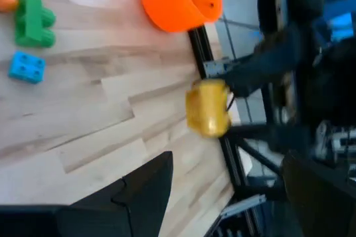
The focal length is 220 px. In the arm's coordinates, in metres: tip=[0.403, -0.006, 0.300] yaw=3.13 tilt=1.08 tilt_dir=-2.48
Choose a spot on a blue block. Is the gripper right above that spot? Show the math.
Blue block: pixel (27, 66)
Spot straight below the gripper: (22, 167)
Error right in the picture ≈ -0.023 m (measured parallel to the ground, though from here the point appears right of the landing spot)
Error up in the picture ≈ 0.132 m
Picture right, in the arm's axes = (cos(yaw), sin(yaw)) = (cos(3.13), sin(3.13)) = (-1.000, 0.012)
Picture up, in the arm's axes = (-sin(yaw), cos(yaw)) = (-0.012, -1.000)
Move = error right · picture right + error up · picture up = -0.023 · (-1.000, 0.012) + 0.132 · (-0.012, -1.000) = (0.021, -0.132) m
New position = tip + move = (0.403, -0.006) + (0.021, -0.132) = (0.424, -0.138) m
Length of the move = √(0.021² + (-0.132)²) = 0.134 m
Lined up (within 0.02 m)? 0.134 ≥ 0.02, so no
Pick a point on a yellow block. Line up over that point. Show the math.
Yellow block: pixel (207, 108)
Spot straight below the gripper: (22, 167)
Error right in the picture ≈ 0.024 m
Error up in the picture ≈ 0.038 m
Picture right, in the arm's axes = (cos(yaw), sin(yaw)) = (cos(3.13), sin(3.13)) = (-1.000, 0.012)
Picture up, in the arm's axes = (-sin(yaw), cos(yaw)) = (-0.012, -1.000)
Move = error right · picture right + error up · picture up = 0.024 · (-1.000, 0.012) + 0.038 · (-0.012, -1.000) = (-0.024, -0.038) m
New position = tip + move = (0.403, -0.006) + (-0.024, -0.038) = (0.379, -0.044) m
Length of the move = √((-0.024)² + (-0.038)²) = 0.045 m
Lined up already (within 0.02 m)? 0.045 ≥ 0.02, so no
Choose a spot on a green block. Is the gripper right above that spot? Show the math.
Green block: pixel (34, 24)
Spot straight below the gripper: (22, 167)
Error right in the picture ≈ -0.026 m (measured parallel to the ground, though from here the point appears right of the landing spot)
Error up in the picture ≈ 0.190 m
Picture right, in the arm's axes = (cos(yaw), sin(yaw)) = (cos(3.13), sin(3.13)) = (-1.000, 0.012)
Picture up, in the arm's axes = (-sin(yaw), cos(yaw)) = (-0.012, -1.000)
Move = error right · picture right + error up · picture up = -0.026 · (-1.000, 0.012) + 0.190 · (-0.012, -1.000) = (0.024, -0.190) m
New position = tip + move = (0.403, -0.006) + (0.024, -0.190) = (0.427, -0.196) m
Length of the move = √(0.024² + (-0.190)²) = 0.192 m
Lined up (within 0.02 m)? 0.192 ≥ 0.02, so no
